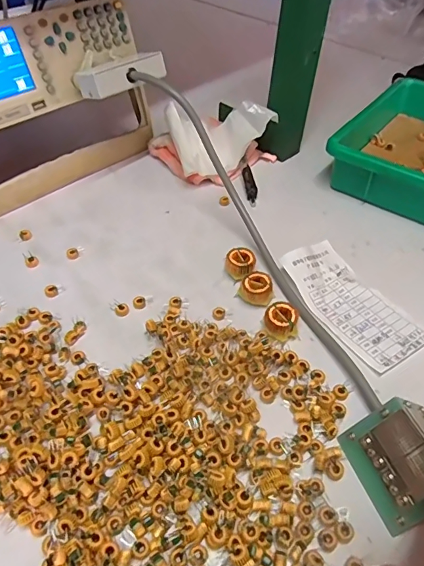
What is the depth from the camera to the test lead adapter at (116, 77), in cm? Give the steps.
Opposite edges: (78, 89), (164, 61)
Physical size parallel to the image plane ≈ 9.5 cm
Apparent size = √((164 - 78)² + (89 - 61)²) = 90 px
Focal length ≈ 430 px
Distance = focal length × physical size / apparent size = 430 × 9.5 / 90 = 45.4 cm
